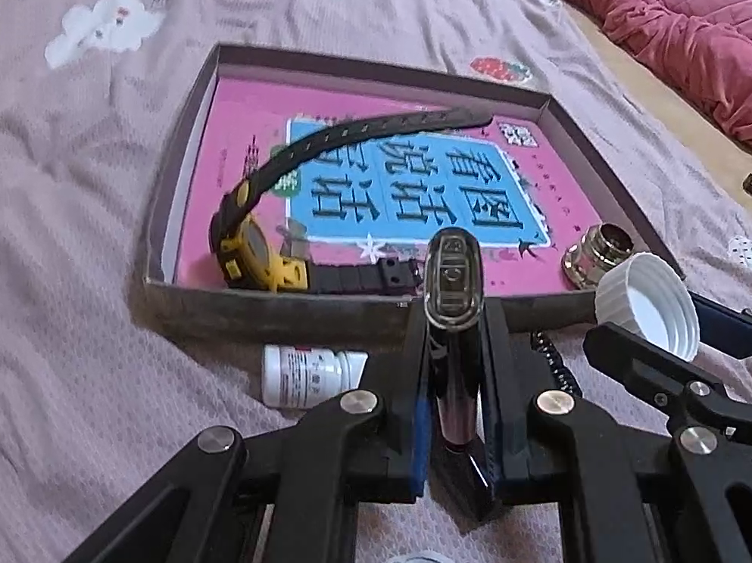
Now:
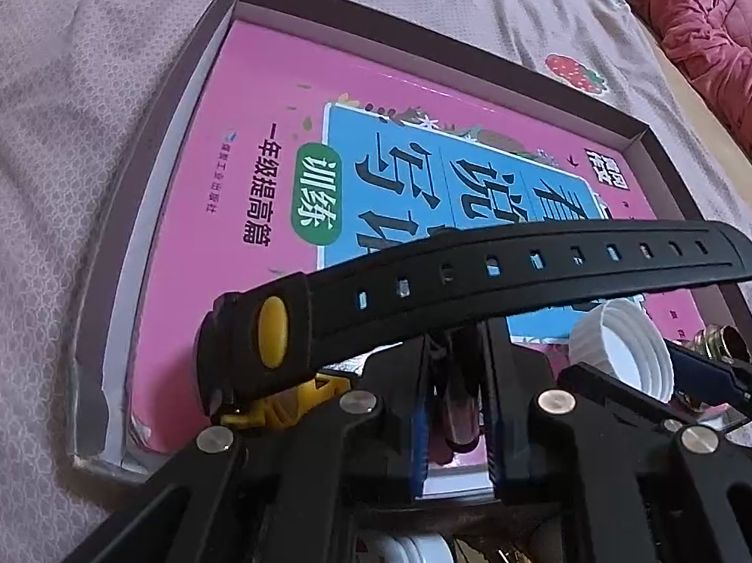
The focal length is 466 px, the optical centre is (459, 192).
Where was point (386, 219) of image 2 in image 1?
[331, 180]
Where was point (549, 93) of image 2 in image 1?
[466, 88]
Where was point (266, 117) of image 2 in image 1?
[249, 133]
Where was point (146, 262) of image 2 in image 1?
[183, 215]
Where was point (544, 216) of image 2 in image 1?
[453, 170]
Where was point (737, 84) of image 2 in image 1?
[677, 48]
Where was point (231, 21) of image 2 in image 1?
[217, 78]
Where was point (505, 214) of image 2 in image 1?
[419, 170]
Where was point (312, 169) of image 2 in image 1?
hidden
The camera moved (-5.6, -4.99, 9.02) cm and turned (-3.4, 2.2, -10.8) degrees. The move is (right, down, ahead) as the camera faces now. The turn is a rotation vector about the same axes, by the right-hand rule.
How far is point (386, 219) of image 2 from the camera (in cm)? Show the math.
In image 1: (331, 180)
Lens distortion: small
Without the rotation = (331, 180) rotated by (3.4, -2.2, 10.8) degrees = (318, 126)
Parallax in y = 126 - 219 = -93 px
Pixels from centre = 126 - 192 = -66 px
Depth = (focal length × move down - pixels from centre × move ahead) / parallax = (466 × (-4.99) - (-66) × 9.02) / (-93) = (-2325.34 - (-595.32)) / (-93) = -1730.02 / (-93) = 18.6 cm
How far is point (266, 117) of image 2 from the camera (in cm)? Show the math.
In image 1: (249, 133)
Lens distortion: too large to triangulate
Depth by eye ≈ 18.5 cm
